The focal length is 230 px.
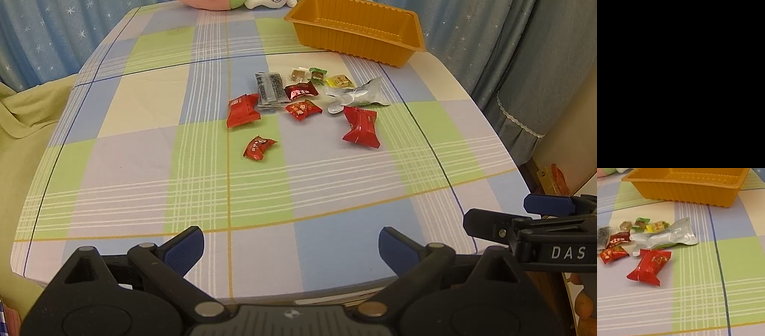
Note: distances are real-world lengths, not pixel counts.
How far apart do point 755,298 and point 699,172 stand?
43.4 cm

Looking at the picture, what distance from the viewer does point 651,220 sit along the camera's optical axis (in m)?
0.498

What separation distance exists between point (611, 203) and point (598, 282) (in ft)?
0.910

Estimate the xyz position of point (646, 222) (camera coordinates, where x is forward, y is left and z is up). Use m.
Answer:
(0.476, 0.068, 0.060)

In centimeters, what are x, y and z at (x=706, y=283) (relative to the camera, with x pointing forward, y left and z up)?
(34.3, -3.8, -4.5)

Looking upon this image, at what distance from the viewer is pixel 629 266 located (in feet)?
1.298

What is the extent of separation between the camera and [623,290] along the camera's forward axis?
35.5cm

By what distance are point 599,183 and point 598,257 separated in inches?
15.21

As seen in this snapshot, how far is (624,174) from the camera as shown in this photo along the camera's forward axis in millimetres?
736

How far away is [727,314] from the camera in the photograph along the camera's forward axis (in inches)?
11.76

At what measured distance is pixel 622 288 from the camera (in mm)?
359

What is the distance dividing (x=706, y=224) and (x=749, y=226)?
8.2cm

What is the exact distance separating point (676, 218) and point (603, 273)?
18.8cm

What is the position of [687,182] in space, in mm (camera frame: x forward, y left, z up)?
(458, -14, 139)

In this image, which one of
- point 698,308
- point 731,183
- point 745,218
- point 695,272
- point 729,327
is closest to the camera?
point 729,327

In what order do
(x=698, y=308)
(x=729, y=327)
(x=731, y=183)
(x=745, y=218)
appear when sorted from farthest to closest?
(x=731, y=183) > (x=745, y=218) > (x=698, y=308) > (x=729, y=327)

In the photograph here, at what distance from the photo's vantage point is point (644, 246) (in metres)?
0.412

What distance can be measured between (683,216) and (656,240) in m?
0.109

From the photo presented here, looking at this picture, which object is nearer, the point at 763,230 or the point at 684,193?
the point at 763,230

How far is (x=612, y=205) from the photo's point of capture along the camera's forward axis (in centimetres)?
57.7

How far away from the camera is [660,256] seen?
0.367m

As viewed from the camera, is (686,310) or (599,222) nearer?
(686,310)

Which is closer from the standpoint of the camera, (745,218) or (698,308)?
(698,308)
